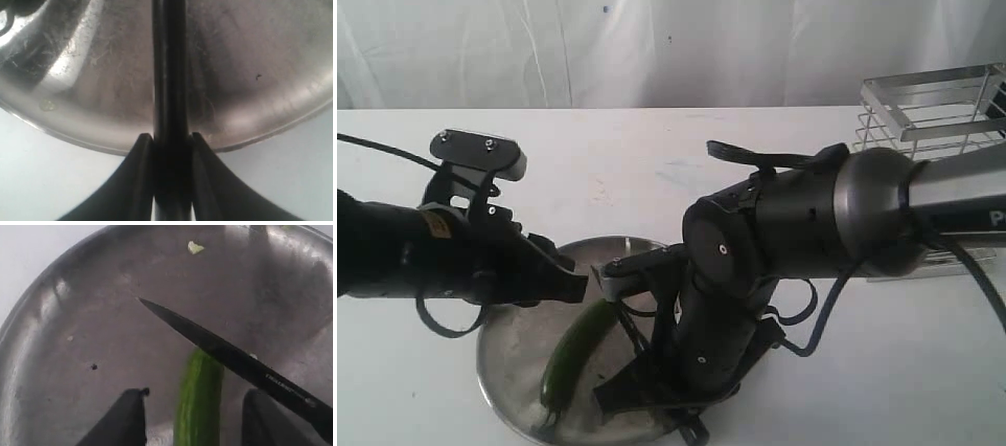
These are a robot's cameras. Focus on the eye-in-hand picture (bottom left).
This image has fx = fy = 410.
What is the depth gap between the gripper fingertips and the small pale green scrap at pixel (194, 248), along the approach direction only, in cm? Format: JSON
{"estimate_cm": 17.1}
